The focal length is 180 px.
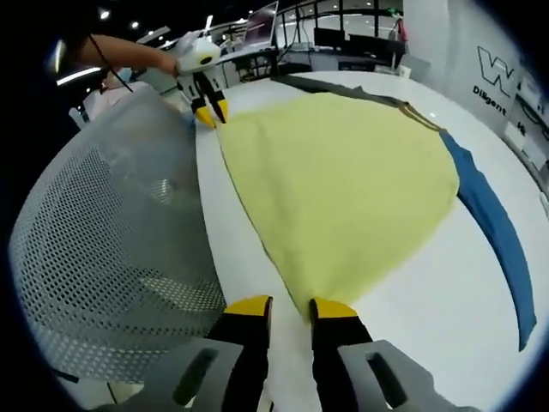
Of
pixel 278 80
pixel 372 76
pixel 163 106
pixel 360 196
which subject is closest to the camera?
pixel 360 196

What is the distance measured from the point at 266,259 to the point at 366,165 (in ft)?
0.518

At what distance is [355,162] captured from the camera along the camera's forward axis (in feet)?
0.659

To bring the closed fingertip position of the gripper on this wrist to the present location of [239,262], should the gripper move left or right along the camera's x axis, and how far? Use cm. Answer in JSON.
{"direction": "left", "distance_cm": 4.9}

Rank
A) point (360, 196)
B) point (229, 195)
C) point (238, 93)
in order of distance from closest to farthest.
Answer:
1. point (360, 196)
2. point (229, 195)
3. point (238, 93)

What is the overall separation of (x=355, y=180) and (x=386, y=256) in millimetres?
88

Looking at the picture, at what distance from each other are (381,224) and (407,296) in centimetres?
7.0

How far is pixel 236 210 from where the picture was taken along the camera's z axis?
0.177 metres

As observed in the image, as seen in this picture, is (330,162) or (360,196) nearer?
(360,196)

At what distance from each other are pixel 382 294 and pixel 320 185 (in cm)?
12.0

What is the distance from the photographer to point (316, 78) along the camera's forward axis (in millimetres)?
490

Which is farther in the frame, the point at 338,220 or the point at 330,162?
the point at 330,162

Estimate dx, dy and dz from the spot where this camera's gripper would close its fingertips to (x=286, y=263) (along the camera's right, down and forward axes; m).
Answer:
(-0.009, -0.016, 0.011)

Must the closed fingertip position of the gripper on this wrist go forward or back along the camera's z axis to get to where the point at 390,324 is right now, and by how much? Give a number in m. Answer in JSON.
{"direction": "back", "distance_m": 0.028}

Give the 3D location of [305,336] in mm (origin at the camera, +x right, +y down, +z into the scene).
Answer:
(15, 85, 106)

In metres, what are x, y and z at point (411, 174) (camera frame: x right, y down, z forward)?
(0.159, -0.050, 0.183)

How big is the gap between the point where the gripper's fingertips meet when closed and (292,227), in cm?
5.3

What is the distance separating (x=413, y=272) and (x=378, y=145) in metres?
0.180

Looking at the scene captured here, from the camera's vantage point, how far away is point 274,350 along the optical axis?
101 mm

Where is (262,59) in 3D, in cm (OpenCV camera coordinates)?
(-52.7, -376.5, 320.5)

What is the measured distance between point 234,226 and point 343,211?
10.3 centimetres

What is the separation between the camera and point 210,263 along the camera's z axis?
6.33 inches

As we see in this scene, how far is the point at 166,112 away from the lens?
0.259 meters

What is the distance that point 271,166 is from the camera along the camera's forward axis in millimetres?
208

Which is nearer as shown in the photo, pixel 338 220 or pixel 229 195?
pixel 338 220

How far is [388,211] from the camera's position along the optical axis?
0.157 meters

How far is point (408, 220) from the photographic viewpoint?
5.85 inches
